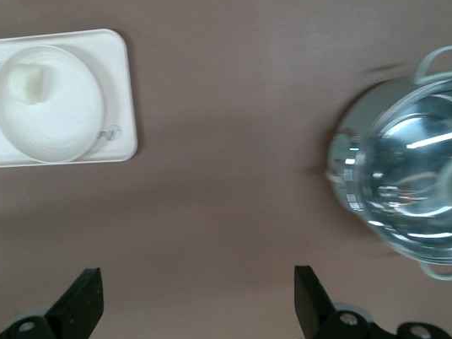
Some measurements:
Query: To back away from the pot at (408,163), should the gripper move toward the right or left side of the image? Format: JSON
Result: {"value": "left"}
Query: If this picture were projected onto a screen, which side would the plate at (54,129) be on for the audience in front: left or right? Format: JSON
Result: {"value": "left"}
